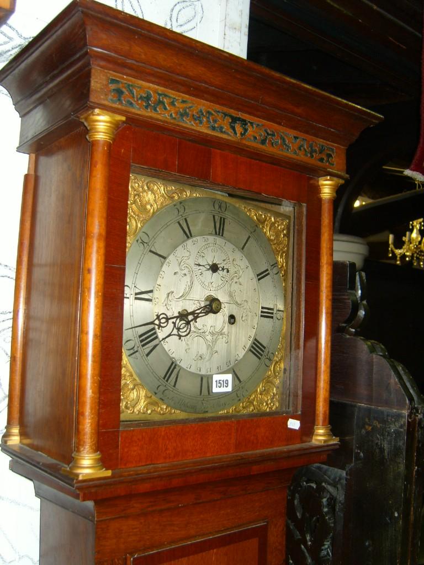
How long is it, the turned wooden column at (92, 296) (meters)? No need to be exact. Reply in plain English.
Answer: 0.5 m or so.
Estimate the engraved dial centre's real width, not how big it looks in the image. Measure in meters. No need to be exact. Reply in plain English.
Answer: My estimate is 0.2 m.
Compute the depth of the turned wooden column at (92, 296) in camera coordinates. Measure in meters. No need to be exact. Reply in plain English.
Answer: Its depth is about 1.1 m.
